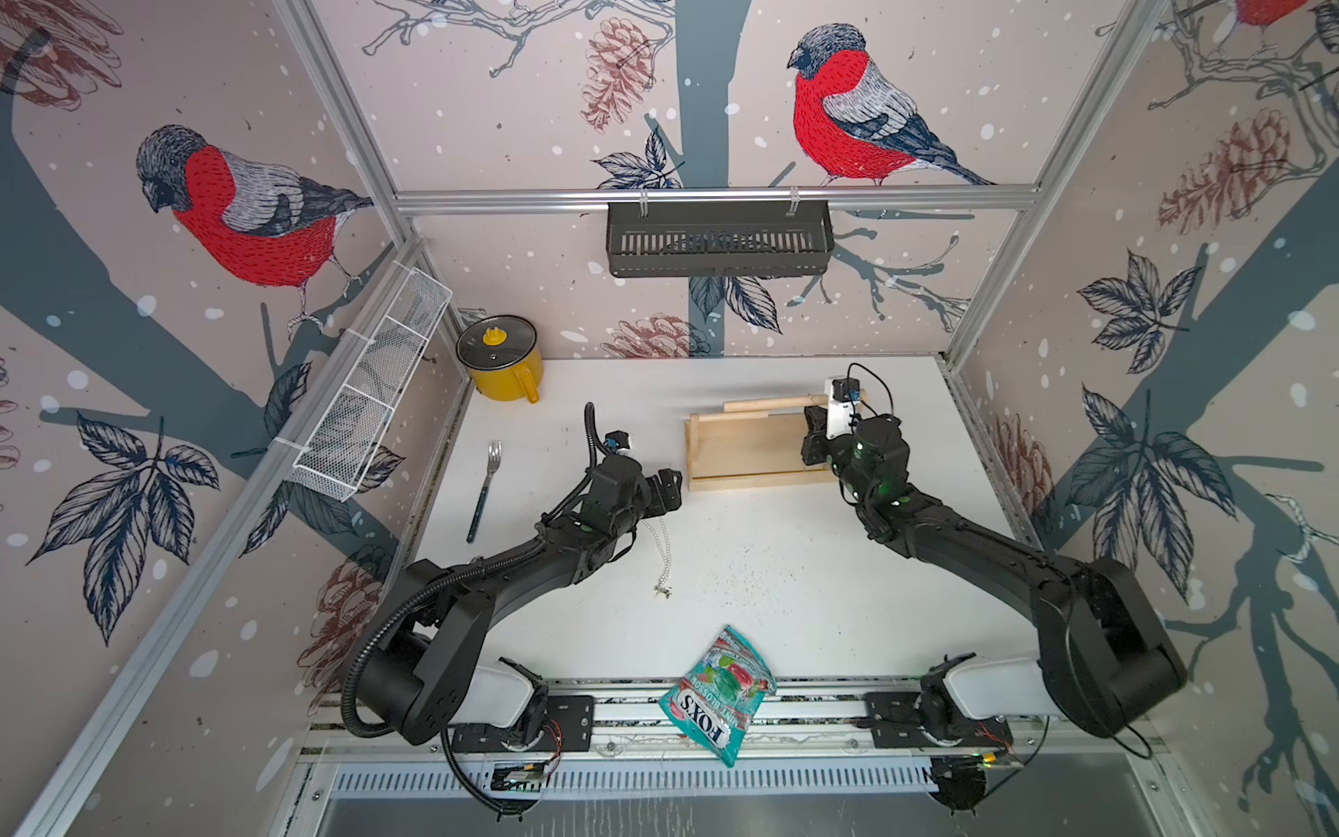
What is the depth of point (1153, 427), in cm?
70.3
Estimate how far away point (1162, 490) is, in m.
0.690
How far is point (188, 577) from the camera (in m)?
0.534
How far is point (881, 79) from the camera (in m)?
0.826
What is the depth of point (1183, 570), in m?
0.670
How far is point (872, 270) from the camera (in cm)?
109.9
